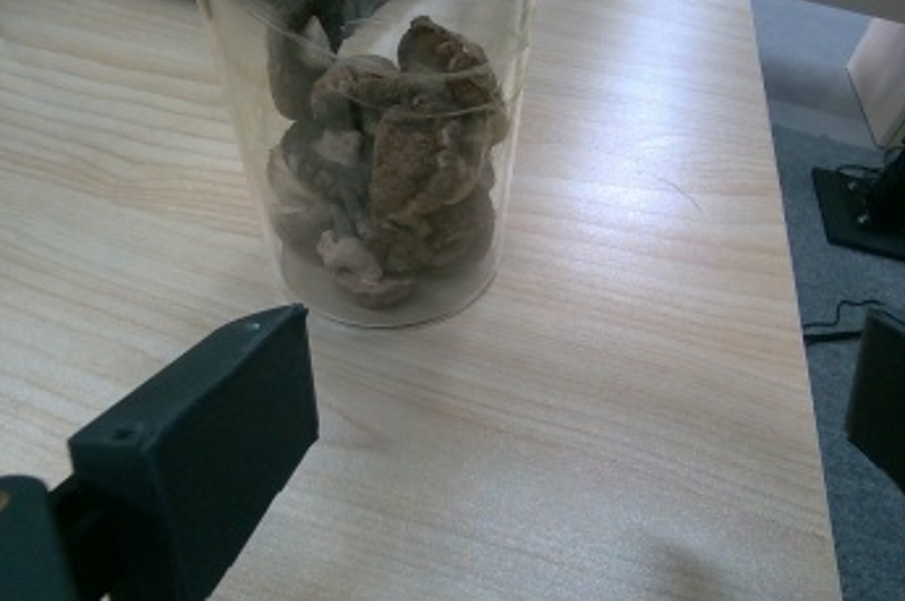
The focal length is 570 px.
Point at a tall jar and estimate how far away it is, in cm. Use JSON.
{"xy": [372, 58], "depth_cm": 10.1}
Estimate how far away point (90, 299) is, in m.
0.141
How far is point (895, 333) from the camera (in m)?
0.080
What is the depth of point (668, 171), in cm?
21.4
